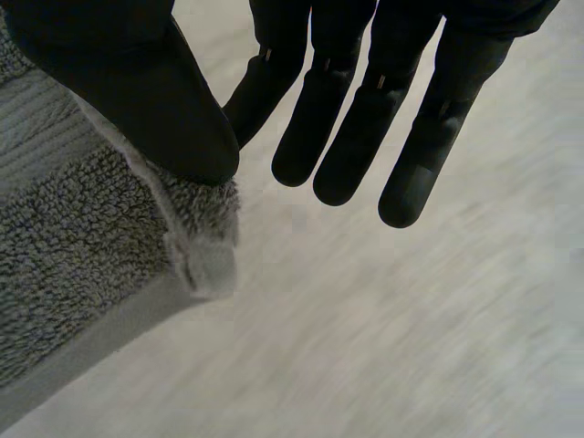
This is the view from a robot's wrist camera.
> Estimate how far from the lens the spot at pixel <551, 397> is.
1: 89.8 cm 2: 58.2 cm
2
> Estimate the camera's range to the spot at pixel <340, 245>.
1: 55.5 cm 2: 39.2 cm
1
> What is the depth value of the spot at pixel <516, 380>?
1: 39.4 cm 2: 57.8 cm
2
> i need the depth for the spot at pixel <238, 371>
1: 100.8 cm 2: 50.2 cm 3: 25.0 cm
2
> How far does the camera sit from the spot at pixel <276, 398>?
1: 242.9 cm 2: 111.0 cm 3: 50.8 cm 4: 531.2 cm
3
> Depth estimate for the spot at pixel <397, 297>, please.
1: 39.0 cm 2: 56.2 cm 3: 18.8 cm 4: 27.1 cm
2
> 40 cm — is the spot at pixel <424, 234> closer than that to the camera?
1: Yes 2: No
2
